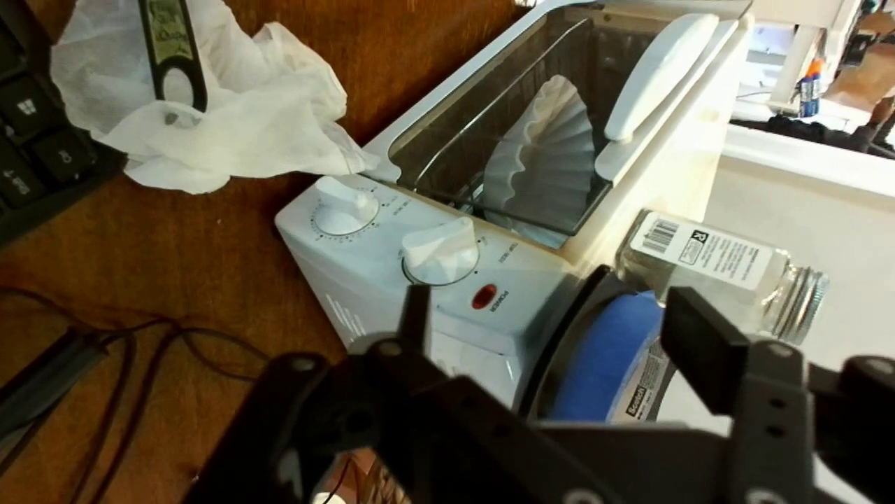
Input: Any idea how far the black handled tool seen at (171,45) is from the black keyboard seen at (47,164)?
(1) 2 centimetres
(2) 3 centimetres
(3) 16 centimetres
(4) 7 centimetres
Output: (4)
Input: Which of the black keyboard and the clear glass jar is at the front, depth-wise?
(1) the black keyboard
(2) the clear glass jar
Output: (1)
